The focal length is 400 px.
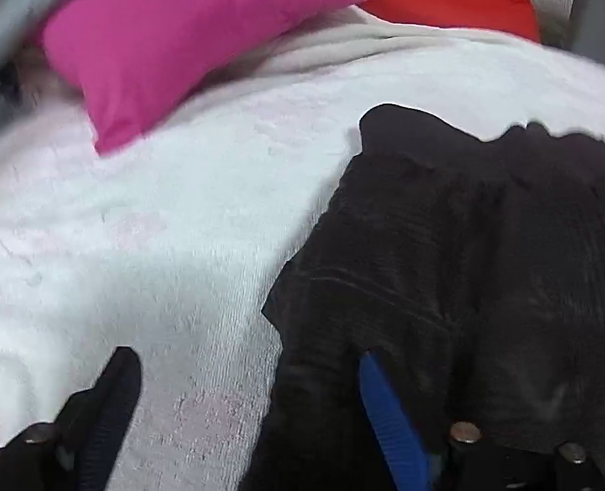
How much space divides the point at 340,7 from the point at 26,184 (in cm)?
39.3

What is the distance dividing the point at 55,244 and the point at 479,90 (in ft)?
1.501

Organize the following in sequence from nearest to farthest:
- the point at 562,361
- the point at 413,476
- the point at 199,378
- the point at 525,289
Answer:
1. the point at 413,476
2. the point at 562,361
3. the point at 525,289
4. the point at 199,378

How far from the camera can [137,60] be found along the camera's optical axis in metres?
0.324

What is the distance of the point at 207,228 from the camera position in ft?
0.847

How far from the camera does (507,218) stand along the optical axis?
0.618ft

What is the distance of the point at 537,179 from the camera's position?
8.23 inches

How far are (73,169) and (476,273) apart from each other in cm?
33.3

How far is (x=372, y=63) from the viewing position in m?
0.455

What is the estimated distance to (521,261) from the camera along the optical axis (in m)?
0.167

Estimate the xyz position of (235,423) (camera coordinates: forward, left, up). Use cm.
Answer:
(17.3, 3.0, -8.3)

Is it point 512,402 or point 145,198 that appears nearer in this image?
point 512,402

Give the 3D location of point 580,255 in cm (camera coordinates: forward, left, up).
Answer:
(16.2, -13.6, -0.4)

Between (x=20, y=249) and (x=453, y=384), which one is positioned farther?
(x=20, y=249)

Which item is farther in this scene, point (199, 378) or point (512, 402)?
point (199, 378)

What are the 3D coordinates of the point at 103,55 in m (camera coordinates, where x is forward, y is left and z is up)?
(0.320, 0.185, 0.185)

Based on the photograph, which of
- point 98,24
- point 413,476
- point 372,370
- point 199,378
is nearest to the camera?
point 413,476

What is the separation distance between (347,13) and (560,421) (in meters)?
0.544

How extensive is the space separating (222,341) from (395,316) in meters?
0.095

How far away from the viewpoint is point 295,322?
149mm

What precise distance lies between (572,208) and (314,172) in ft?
0.603

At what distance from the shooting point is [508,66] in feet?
1.569

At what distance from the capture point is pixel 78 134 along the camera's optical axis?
368mm
